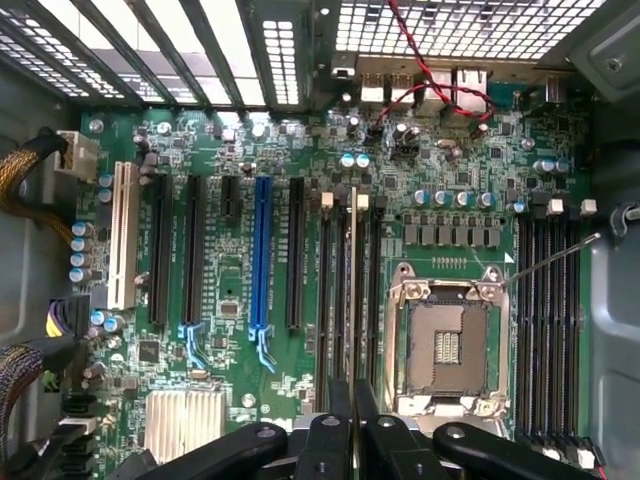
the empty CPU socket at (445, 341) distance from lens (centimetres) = 24
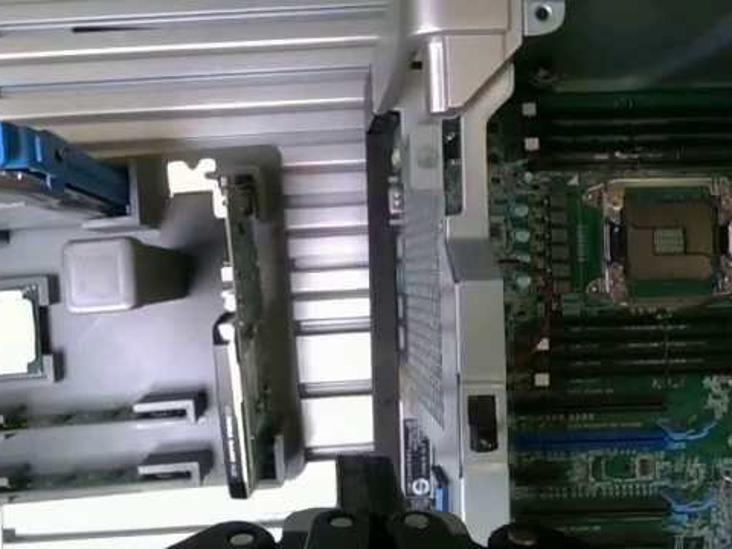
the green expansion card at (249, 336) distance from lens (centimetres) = 30
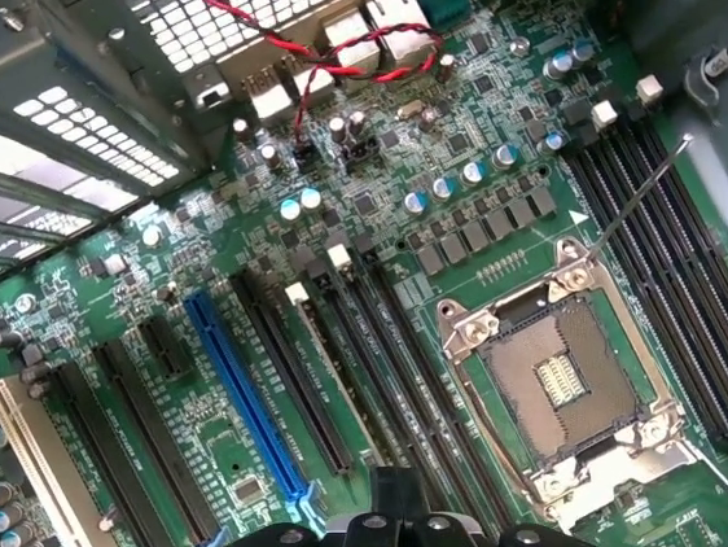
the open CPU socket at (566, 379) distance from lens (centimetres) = 21
